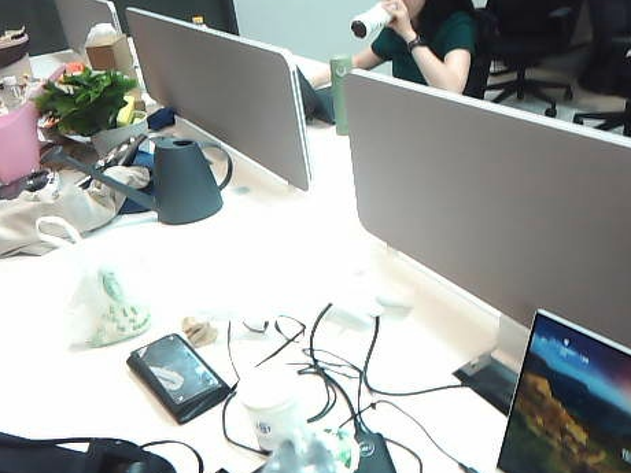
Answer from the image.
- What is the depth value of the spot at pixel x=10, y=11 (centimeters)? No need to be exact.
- about 431 centimeters
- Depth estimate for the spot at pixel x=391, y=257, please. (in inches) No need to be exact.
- about 46 inches
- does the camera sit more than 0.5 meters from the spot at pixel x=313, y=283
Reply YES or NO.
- YES
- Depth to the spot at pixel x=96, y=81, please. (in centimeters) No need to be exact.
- about 167 centimeters
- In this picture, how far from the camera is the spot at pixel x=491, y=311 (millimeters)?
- about 985 millimeters
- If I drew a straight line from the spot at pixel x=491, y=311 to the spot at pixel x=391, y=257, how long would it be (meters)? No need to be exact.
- about 0.25 meters
